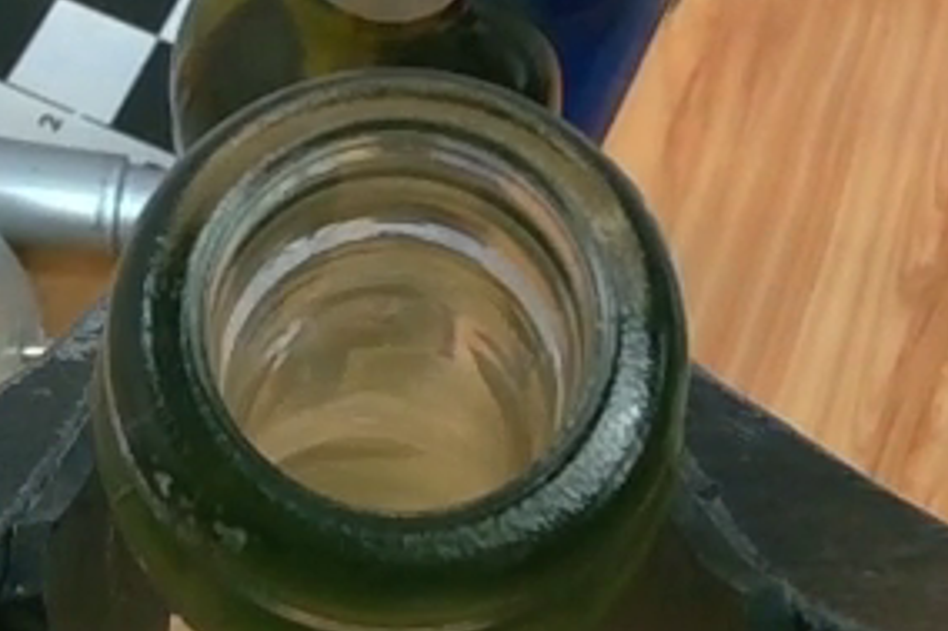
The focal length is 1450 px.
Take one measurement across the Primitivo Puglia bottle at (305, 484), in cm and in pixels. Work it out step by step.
True size ≈ 3.6 cm
Opposite edges: (105, 484), (675, 484)
Size in the image = 675 − 105 = 570 px
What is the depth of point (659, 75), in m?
0.492
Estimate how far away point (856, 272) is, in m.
0.464
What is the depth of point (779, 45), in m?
0.503
